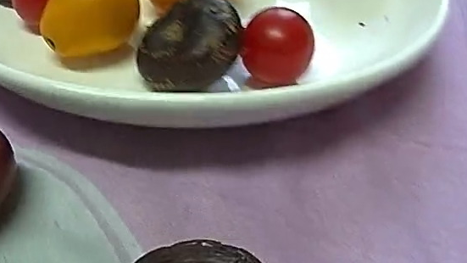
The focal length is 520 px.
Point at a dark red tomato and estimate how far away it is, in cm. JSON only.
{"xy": [278, 38], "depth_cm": 18.7}
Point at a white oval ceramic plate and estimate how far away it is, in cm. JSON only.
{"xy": [377, 30], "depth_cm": 23.3}
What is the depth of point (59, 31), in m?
0.195
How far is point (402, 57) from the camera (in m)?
0.173
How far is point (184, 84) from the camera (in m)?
0.186
